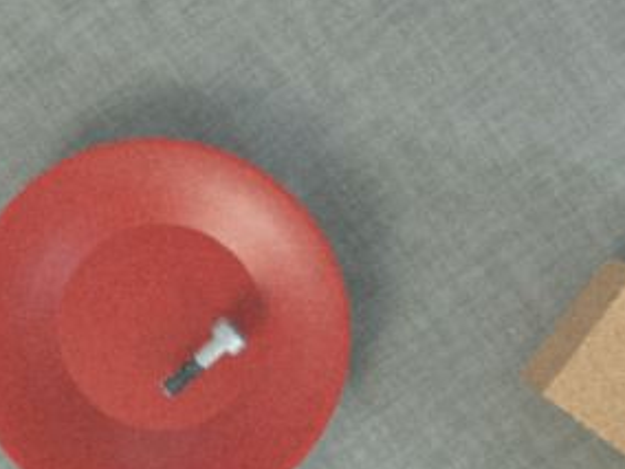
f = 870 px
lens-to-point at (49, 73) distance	0.350 m.
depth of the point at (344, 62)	0.354 m.
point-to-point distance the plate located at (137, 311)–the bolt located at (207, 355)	0.035 m.
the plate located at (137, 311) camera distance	0.352 m.
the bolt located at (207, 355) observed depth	0.343 m.
